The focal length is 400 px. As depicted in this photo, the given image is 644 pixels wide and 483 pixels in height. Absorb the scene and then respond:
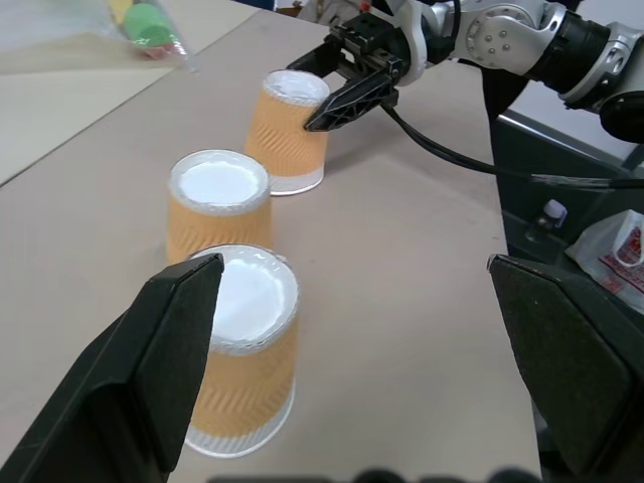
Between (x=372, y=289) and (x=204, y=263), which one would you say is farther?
(x=372, y=289)

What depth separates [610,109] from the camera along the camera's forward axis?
329mm

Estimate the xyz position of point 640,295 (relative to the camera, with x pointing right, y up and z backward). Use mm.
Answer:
(943, -153, -1154)

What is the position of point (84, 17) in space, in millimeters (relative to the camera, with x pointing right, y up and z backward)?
(-279, 267, -461)

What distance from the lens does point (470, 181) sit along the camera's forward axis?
0.411 metres

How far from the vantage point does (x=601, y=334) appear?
64 mm

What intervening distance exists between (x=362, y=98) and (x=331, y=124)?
0.103 ft

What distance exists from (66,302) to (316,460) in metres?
0.173

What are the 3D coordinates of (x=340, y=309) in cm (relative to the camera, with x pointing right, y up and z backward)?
(1.3, -4.5, -27.0)

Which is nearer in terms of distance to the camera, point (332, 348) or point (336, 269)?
point (332, 348)

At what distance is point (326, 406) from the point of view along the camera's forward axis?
221 mm

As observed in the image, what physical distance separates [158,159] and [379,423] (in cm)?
27.9

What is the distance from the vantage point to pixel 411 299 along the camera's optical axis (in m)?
0.287

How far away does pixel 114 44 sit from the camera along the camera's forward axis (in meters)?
0.444

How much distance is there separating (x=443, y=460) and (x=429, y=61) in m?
0.311

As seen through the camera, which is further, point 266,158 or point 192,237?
point 266,158

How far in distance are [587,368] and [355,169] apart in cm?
33.7

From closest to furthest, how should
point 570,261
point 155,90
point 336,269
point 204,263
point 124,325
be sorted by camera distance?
point 124,325 < point 204,263 < point 336,269 < point 155,90 < point 570,261

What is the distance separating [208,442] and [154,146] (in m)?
0.270

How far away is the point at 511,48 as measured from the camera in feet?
1.098

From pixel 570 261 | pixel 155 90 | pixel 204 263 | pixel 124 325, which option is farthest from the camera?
pixel 570 261

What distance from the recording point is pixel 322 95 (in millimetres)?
308

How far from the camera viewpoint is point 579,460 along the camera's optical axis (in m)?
0.069
